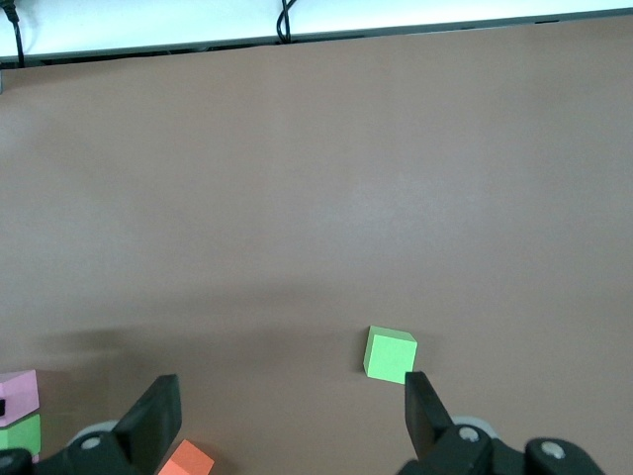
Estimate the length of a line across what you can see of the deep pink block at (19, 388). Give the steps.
Real size ~ 6.5 cm
Edges: (19, 372), (19, 418)
Apparent size = 418 - 372 = 46 px
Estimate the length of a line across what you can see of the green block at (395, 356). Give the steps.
Real size ~ 6.6 cm
Edges: (366, 350), (414, 360)
Apparent size = sqrt((414 - 366)**2 + (360 - 350)**2) = 49 px
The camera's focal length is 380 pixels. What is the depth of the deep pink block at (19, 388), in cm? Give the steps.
Depth = focal length * real size / apparent size = 380 * 6.5 / 46 = 53.7 cm
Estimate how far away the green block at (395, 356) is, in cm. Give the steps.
Depth = focal length * real size / apparent size = 380 * 6.6 / 49 = 51.2 cm
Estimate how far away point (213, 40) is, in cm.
60.1
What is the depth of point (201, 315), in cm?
59.3
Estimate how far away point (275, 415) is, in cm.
58.7
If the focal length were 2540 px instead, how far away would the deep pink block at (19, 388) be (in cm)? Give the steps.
Depth = focal length * real size / apparent size = 2540 * 6.5 / 46 = 358.9 cm
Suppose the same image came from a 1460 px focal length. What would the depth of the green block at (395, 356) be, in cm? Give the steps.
Depth = focal length * real size / apparent size = 1460 * 6.6 / 49 = 196.7 cm
